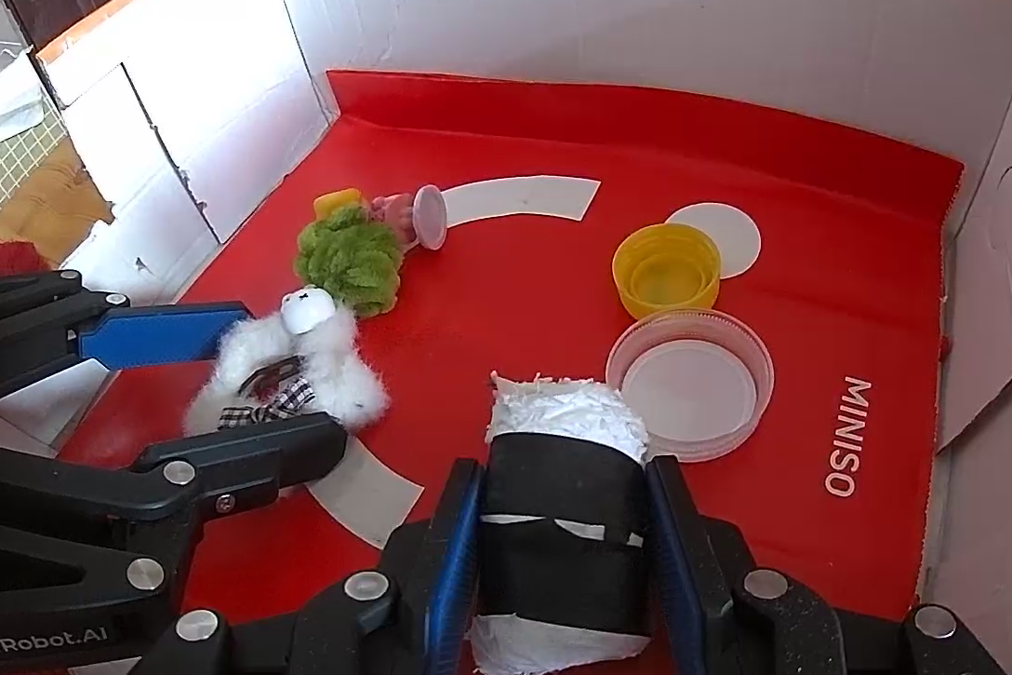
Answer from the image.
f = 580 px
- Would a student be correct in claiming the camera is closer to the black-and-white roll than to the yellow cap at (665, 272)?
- Yes
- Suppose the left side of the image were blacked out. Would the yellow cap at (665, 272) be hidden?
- No
